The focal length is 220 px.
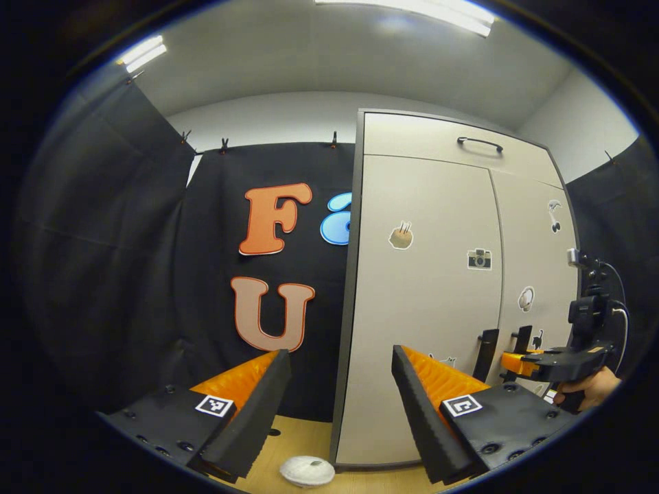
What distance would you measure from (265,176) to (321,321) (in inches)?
27.80

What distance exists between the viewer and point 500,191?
0.329m

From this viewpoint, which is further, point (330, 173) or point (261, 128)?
point (261, 128)

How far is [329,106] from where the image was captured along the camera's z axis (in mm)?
1585

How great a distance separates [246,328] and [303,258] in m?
0.372

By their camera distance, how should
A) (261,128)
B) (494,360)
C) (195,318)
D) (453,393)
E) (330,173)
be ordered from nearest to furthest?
(453,393) → (494,360) → (195,318) → (330,173) → (261,128)

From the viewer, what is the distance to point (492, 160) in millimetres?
348

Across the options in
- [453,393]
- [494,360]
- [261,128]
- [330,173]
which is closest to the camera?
[453,393]

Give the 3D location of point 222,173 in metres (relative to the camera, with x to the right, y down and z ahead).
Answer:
(-0.513, -0.396, 0.900)

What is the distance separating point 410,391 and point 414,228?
0.299 meters

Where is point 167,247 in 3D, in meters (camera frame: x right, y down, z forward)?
(-0.624, -0.001, 0.675)

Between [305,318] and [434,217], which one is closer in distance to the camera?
[434,217]

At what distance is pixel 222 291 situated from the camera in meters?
0.758

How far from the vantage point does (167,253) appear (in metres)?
0.674

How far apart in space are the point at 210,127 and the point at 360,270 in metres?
2.168

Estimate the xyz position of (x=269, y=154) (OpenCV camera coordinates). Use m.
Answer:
(-0.288, -0.499, 0.928)

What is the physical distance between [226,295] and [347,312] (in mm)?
614

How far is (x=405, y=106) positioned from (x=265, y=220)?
1.917 metres

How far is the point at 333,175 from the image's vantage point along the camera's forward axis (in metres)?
0.865

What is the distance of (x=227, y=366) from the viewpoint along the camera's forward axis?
70.4 centimetres

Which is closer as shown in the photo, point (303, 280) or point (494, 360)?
point (494, 360)

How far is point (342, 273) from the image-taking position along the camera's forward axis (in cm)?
75.8

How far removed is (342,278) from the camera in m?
0.753
